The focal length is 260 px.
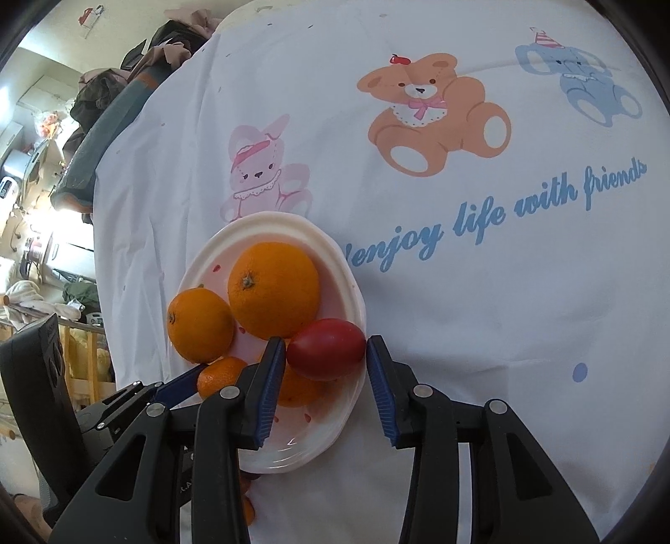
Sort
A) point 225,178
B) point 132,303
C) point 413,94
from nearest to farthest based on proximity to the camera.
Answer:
point 413,94 < point 225,178 < point 132,303

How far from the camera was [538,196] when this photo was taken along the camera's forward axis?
0.10 m

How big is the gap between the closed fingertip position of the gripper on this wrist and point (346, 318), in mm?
24

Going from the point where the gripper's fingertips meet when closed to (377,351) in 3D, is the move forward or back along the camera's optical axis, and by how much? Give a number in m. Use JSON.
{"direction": "back", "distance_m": 0.023}

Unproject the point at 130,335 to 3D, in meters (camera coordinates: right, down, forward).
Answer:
(-0.270, 0.079, 0.277)

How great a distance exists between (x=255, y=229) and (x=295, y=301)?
0.09 meters

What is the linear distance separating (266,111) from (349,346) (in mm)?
265

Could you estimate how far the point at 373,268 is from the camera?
0.502ft

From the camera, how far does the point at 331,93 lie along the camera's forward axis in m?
0.20

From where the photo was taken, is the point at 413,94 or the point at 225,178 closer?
the point at 413,94

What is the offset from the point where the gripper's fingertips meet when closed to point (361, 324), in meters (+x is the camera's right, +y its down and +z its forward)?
(0.018, -0.013, 0.003)

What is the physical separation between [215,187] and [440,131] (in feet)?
0.76

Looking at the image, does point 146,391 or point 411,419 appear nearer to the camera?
point 411,419

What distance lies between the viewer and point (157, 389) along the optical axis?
14.7 centimetres

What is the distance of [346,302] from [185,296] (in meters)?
0.13

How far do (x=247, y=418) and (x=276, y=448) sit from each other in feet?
0.36

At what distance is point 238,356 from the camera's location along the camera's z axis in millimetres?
203

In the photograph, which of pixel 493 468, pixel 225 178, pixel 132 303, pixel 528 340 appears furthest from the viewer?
pixel 132 303

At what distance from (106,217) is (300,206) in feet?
1.28

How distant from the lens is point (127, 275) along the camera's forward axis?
12.59 inches

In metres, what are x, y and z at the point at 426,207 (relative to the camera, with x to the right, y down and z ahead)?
(0.060, -0.042, 0.141)

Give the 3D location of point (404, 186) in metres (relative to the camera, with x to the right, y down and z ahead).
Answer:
(0.050, -0.058, 0.150)

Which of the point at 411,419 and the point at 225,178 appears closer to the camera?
the point at 411,419

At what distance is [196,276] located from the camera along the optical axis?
0.23 meters

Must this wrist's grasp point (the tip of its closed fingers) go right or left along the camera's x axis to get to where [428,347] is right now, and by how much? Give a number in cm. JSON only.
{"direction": "right", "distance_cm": 5.4}

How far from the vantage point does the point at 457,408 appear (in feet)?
0.24

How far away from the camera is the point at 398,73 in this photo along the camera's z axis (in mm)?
165
